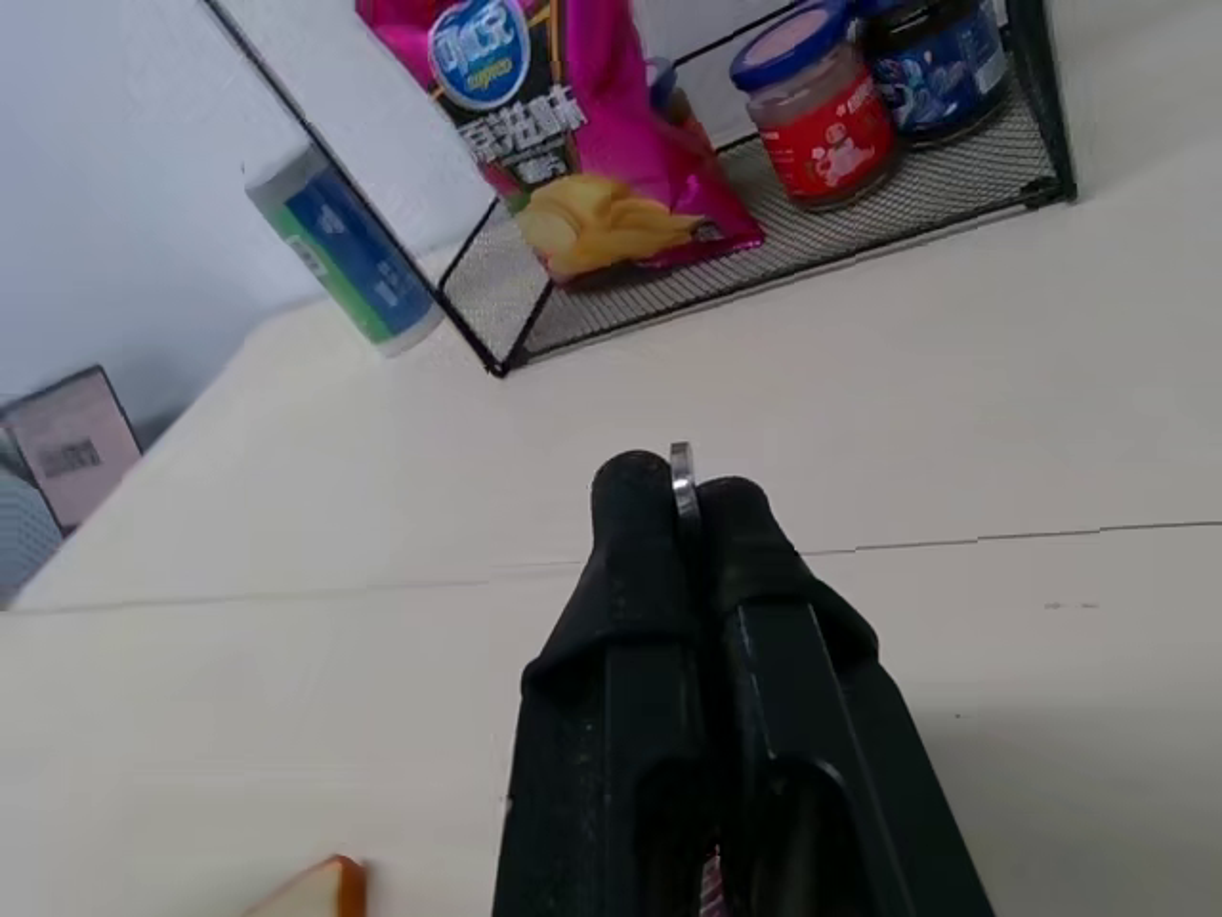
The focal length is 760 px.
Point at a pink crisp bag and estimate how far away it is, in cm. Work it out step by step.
Pixel: (604, 186)
Endpoints: (485, 175), (642, 59)
Size in the image = sqrt((642 - 485)^2 + (175 - 59)^2) = 195 px
Physical size ≈ 9.5 cm
Distance from the camera = focal length * physical size / size in the image = 760 * 9.5 / 195 = 37.0 cm
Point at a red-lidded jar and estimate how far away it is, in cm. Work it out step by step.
Pixel: (816, 109)
Endpoints: (759, 129), (873, 86)
Size in the image = sqrt((873 - 759)^2 + (129 - 86)^2) = 122 px
Physical size ≈ 5.5 cm
Distance from the camera = focal length * physical size / size in the image = 760 * 5.5 / 122 = 34.3 cm
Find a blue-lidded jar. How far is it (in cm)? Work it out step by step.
Pixel: (940, 65)
Endpoints: (873, 72), (1007, 72)
Size in the image = 1007 - 873 = 134 px
Physical size ≈ 6.2 cm
Distance from the camera = focal length * physical size / size in the image = 760 * 6.2 / 134 = 35.2 cm
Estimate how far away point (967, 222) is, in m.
0.320
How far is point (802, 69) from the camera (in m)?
0.338
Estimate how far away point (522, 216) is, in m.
0.404
